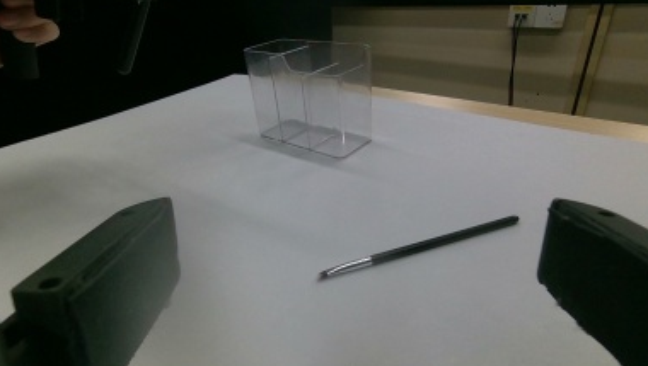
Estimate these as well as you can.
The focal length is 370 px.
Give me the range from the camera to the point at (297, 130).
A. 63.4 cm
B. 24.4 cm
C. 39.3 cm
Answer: C
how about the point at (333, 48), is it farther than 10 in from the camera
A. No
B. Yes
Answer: B
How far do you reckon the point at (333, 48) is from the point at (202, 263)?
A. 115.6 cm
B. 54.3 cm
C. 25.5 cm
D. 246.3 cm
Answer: C
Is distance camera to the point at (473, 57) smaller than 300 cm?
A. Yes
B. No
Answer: A
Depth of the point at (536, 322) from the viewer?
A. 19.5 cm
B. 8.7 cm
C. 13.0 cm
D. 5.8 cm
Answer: A
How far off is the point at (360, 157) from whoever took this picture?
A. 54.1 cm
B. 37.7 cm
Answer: B
